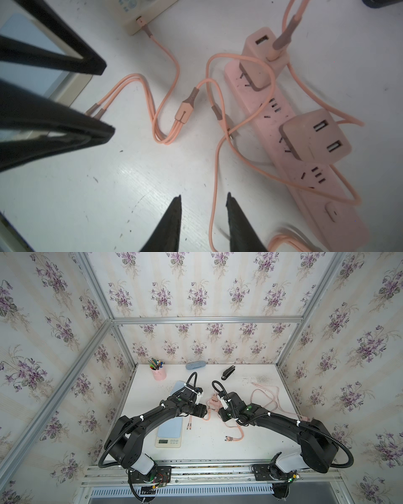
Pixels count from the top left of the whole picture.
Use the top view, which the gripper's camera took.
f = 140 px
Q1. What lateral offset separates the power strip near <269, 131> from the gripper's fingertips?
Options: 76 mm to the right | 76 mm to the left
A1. 76 mm to the right

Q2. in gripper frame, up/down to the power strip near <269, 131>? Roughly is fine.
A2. 9 mm up

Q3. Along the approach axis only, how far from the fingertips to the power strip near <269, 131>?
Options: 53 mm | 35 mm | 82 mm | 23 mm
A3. 82 mm

